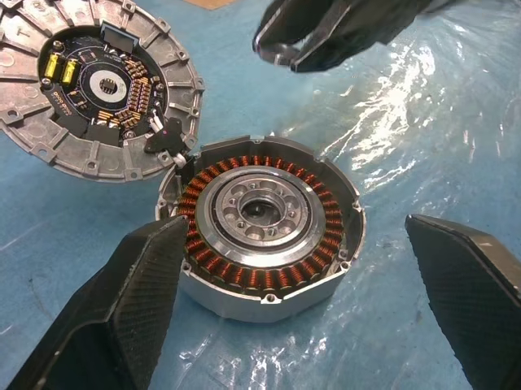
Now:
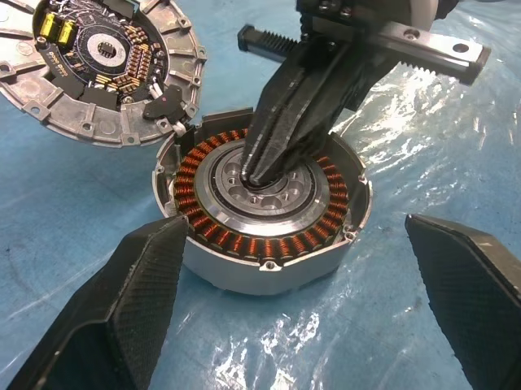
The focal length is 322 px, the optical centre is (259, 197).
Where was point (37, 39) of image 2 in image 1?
[41, 81]
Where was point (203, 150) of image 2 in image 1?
[203, 180]
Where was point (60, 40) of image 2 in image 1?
[64, 80]
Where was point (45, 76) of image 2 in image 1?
[50, 117]
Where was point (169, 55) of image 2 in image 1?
[168, 88]
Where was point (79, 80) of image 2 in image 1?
[82, 118]
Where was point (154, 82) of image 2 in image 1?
[154, 115]
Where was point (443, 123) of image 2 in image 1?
[435, 136]
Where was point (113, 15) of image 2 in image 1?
[114, 50]
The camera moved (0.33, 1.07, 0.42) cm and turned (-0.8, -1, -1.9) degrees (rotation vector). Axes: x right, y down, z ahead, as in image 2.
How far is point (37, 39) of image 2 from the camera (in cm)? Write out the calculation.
In image 1: (41, 81)
Lens distortion: small
With the camera's turn undone = (41, 81) rotated by (0.8, 1, 1.9) degrees = (52, 70)
Shift in y = 70 − 39 = 31 px
Pixels from centre = 70 − 197 = -127 px
Depth = (focal length × move down − pixels from centre × move ahead) ÷ shift = (322 × 1.07 − (-127) × 0.42) ÷ 31 = (344.54 − (-53.34)) ÷ 31 = 397.88 ÷ 31 = 12.8 cm
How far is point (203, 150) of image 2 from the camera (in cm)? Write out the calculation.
In image 1: (203, 180)
Lens distortion: small
With the camera's turn undone = (203, 180) rotated by (0.8, 1, 1.9) degrees = (209, 174)
Shift in y = 174 − 150 = 24 px
Pixels from centre = 174 − 197 = -23 px
Depth = (focal length × move down − pixels from centre × move ahead) ÷ shift = (322 × 1.07 − (-23) × 0.42) ÷ 24 = (344.54 − (-9.66)) ÷ 24 = 354.2 ÷ 24 = 14.8 cm
